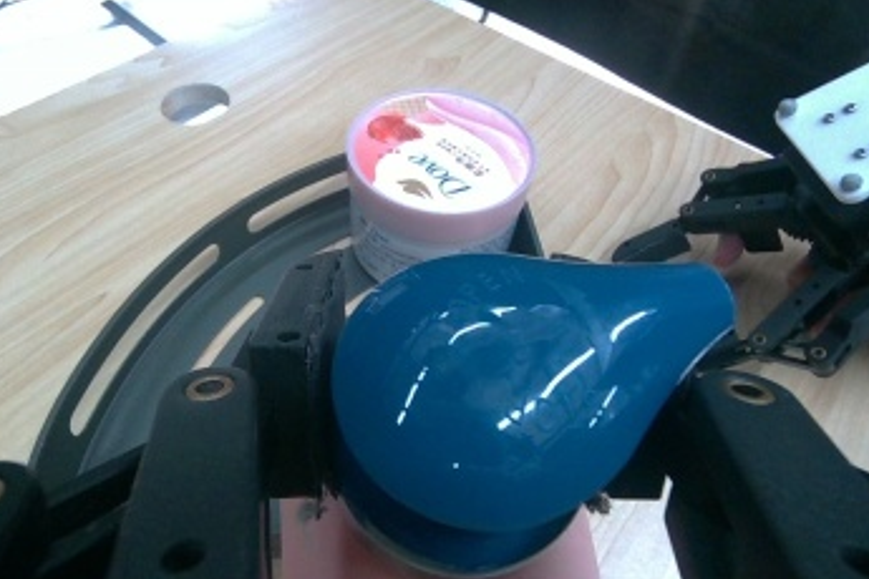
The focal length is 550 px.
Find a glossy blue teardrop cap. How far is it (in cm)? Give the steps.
Position in the image: (512, 363)
Endpoints: (332, 385), (662, 402)
Span in the image = √((662 - 332)² + (402 - 385)²) = 330 px
Real span ≈ 4.6 cm
Depth = focal length × real span / span in the image = 550 × 4.6 / 330 = 7.7 cm
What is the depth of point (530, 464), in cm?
6.9
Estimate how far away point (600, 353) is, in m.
0.075
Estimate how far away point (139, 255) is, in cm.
31.6
